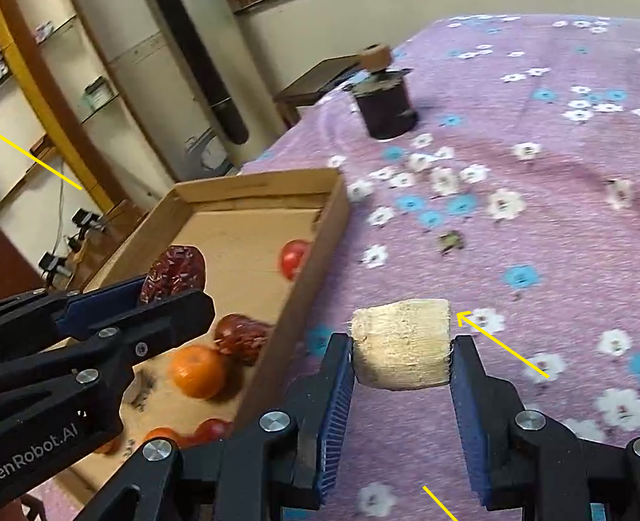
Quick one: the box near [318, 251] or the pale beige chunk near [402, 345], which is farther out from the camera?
The box.
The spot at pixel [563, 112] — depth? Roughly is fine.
304 millimeters.
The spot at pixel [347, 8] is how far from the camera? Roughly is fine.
1428 millimeters.
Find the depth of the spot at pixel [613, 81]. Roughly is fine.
307 millimeters.
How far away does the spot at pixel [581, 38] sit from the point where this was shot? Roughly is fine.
396 millimeters.
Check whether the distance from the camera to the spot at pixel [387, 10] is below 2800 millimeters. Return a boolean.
True
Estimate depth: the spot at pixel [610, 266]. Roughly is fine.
188 millimeters.
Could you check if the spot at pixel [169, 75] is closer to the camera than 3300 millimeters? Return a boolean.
True
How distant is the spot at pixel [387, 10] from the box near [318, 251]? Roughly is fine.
1440 millimeters.
